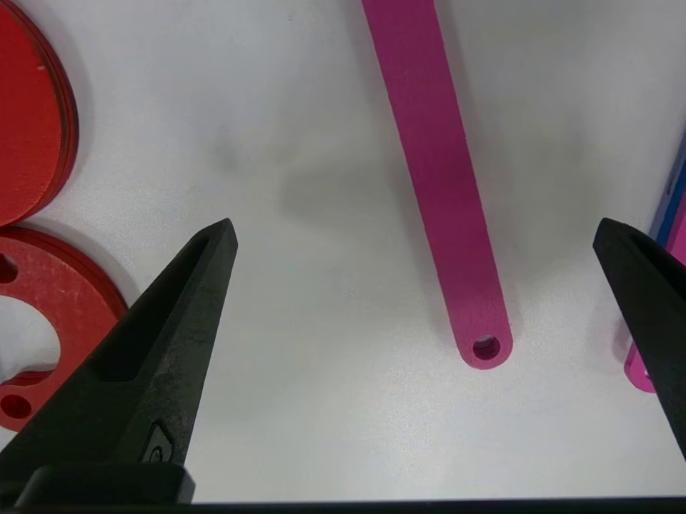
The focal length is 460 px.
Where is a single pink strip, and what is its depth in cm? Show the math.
Position in the image: (446, 185)
Edges: (413, 188), (473, 171)
Span in the image = √((473 − 413)² + (188 − 171)²) = 62 px
Real span ≈ 1.8 cm
Depth = focal length × real span ÷ span in the image = 460 × 1.8 ÷ 62 = 13.4 cm
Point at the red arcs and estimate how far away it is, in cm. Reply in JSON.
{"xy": [38, 142], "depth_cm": 12.7}
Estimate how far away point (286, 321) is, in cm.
15.4
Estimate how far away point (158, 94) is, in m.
0.13
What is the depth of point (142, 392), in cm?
7.1
